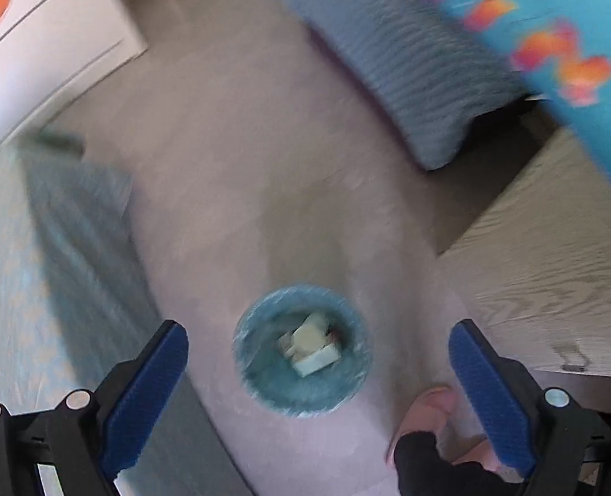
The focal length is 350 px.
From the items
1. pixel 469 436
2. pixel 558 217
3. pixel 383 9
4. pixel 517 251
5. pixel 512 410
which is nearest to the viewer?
pixel 512 410

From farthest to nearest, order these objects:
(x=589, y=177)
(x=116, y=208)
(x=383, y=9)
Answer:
(x=116, y=208), (x=383, y=9), (x=589, y=177)

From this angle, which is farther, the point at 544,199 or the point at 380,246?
the point at 380,246

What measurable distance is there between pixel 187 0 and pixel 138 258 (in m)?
1.263

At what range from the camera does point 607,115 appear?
0.160 meters

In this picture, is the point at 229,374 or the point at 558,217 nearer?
the point at 558,217

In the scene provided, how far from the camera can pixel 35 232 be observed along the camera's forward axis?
56.5 cm

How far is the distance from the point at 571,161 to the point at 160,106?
1248 millimetres

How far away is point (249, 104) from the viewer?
42.84 inches

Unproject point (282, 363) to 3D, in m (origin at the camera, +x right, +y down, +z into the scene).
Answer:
(-0.054, 0.269, 0.789)

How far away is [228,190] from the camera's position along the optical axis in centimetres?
101.3

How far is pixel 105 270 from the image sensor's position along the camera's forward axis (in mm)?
760

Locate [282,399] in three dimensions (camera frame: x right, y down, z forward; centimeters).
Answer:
(-4.8, 29.7, 64.8)

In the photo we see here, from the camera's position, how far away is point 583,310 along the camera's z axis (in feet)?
1.230

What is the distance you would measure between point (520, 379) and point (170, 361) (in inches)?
4.02

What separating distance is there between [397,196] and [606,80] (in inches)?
30.87

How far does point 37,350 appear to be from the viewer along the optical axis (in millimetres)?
480

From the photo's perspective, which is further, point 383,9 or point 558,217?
point 383,9

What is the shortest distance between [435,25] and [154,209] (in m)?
0.913

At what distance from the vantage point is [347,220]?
0.950 meters

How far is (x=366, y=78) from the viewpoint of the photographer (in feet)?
2.660

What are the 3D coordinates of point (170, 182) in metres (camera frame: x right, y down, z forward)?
(-0.425, -0.202, 1.043)

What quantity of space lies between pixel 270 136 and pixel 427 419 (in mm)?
914
